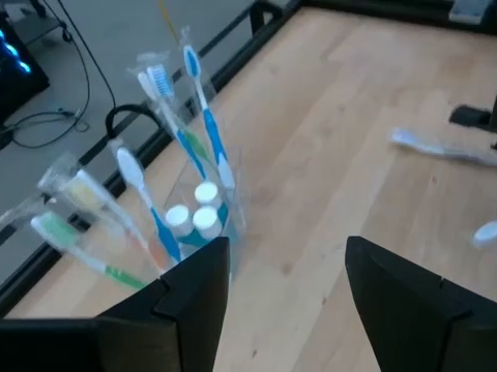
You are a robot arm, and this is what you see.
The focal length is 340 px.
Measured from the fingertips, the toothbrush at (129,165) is 8in away.
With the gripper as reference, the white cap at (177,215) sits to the left.
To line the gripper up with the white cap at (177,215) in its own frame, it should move 3in left and 3in down.
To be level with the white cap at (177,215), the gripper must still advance 7in.
